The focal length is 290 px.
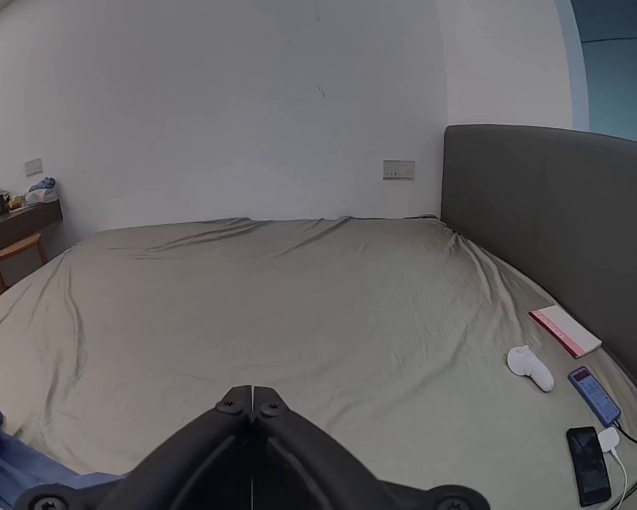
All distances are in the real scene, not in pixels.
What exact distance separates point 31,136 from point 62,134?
29.0cm

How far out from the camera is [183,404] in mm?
416

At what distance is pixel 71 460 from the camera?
25.3cm

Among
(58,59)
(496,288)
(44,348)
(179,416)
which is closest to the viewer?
(179,416)

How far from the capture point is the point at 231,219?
1.469 metres

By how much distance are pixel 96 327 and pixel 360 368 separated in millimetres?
646

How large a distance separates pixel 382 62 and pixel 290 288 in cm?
121.5

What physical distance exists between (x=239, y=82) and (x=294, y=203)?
0.673 meters

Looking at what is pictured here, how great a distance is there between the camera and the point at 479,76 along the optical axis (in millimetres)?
1051

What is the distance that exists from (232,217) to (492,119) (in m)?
1.336

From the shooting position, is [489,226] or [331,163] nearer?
[489,226]

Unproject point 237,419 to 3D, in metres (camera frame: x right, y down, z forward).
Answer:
(-0.024, 0.053, 0.081)

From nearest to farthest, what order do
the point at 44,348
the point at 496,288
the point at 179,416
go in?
the point at 179,416, the point at 44,348, the point at 496,288

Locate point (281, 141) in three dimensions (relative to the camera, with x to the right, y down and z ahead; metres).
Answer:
(-0.163, -0.557, 1.366)

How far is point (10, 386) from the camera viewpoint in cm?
32.6

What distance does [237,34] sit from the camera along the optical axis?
1.138 m

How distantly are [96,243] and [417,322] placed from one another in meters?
1.467

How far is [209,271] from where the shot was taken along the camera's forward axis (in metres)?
0.912

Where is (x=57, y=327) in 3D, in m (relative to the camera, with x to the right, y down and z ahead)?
(-0.683, 0.195, 0.547)

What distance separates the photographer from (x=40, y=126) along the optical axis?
3.629ft

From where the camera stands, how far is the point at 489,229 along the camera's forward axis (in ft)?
3.576

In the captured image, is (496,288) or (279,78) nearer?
(496,288)
